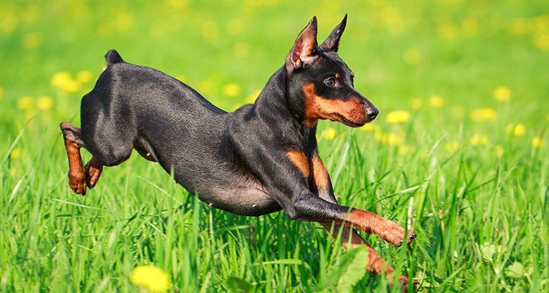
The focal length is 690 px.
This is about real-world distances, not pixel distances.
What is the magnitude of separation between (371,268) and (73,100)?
6371 millimetres

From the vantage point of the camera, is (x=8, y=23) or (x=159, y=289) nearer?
(x=159, y=289)

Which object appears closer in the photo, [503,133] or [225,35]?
[503,133]

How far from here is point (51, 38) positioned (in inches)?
526

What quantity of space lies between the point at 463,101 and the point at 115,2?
10954 mm

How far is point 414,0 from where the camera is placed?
55.9 ft

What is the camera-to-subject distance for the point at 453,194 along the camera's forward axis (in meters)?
3.41

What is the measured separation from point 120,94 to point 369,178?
1.57 m

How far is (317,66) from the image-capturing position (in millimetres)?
3014

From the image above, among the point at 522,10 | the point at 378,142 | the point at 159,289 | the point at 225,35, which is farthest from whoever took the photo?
the point at 522,10

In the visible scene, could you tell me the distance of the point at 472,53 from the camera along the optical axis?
11734mm

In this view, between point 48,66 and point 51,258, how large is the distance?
868 centimetres

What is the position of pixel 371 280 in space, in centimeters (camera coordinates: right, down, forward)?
(40, 56, 288)

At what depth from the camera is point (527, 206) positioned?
3531 millimetres

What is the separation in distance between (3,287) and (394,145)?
10.2 ft

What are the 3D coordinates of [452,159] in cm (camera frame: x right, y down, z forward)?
(120, 9, 462)

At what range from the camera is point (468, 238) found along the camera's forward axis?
3414 mm

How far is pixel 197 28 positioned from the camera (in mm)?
14188

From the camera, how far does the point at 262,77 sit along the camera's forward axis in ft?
31.9

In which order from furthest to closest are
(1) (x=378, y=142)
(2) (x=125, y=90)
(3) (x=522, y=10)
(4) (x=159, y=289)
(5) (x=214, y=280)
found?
(3) (x=522, y=10) > (1) (x=378, y=142) > (2) (x=125, y=90) > (5) (x=214, y=280) > (4) (x=159, y=289)

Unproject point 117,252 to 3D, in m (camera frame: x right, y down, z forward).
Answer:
(-0.67, 0.46, 2.97)

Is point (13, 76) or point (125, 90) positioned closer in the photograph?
point (125, 90)

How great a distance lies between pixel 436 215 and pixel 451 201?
0.71ft
